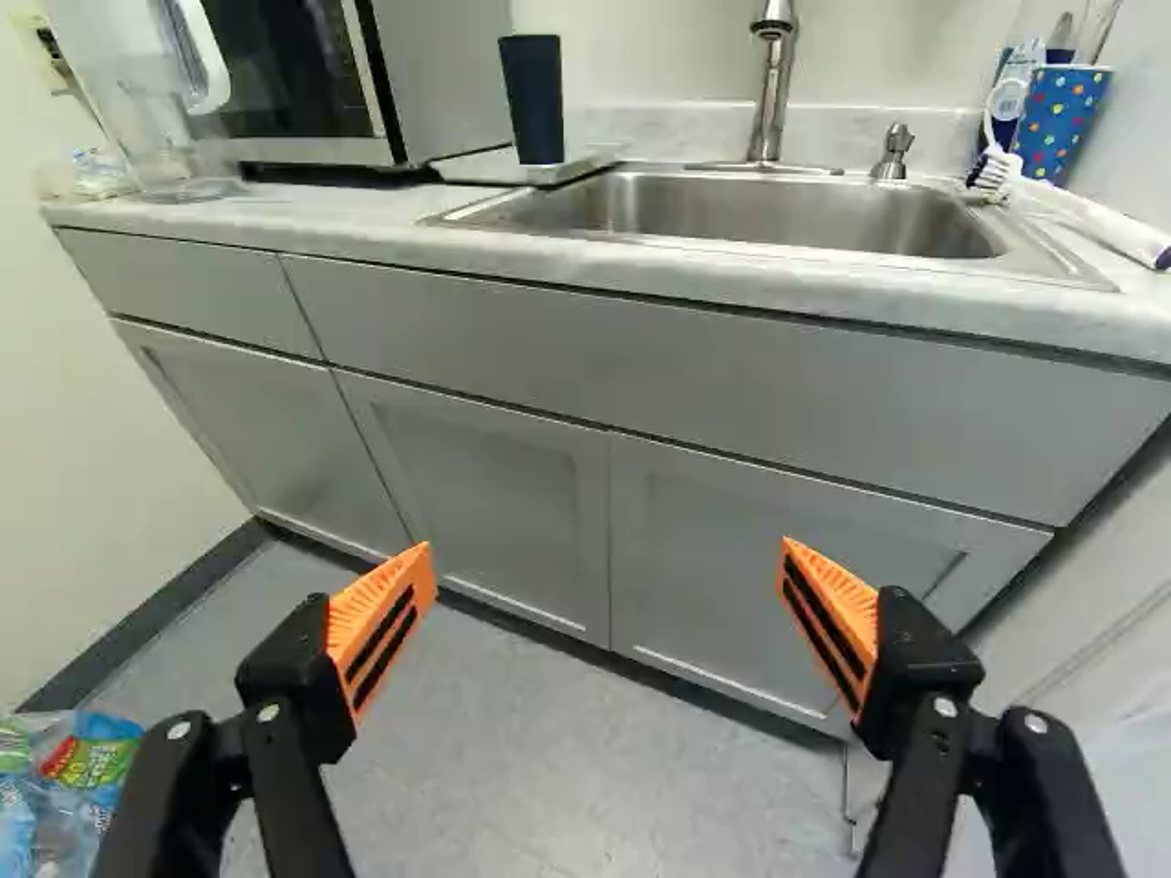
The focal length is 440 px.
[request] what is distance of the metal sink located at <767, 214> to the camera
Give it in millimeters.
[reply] 726 mm
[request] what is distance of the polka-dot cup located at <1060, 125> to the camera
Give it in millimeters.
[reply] 526 mm
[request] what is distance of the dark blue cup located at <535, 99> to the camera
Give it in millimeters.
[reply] 615 mm
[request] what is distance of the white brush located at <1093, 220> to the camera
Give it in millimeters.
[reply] 406 mm
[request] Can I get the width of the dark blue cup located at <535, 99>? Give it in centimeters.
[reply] 7.6 cm
